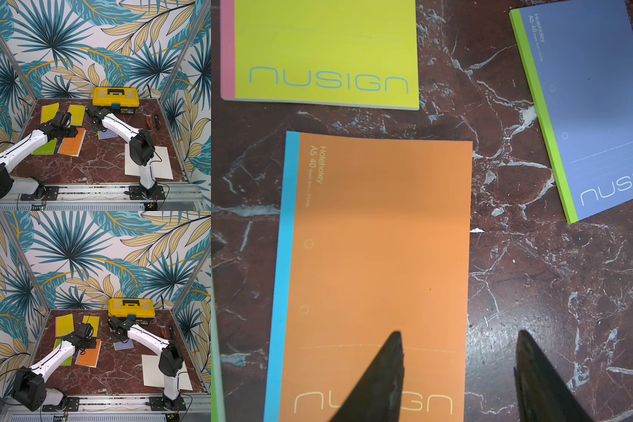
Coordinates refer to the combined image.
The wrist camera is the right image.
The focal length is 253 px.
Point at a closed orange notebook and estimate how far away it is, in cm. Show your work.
Location: (372, 247)
Edge pixels: (274, 277), (467, 288)
Apparent size = sqrt((467 - 274)^2 + (288 - 277)^2) = 193 px
Real size ≈ 14.9 cm
Depth = focal length * real size / apparent size = 253 * 14.9 / 193 = 19.5 cm
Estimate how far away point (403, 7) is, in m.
0.228
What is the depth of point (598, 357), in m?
0.263
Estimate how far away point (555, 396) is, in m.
0.064
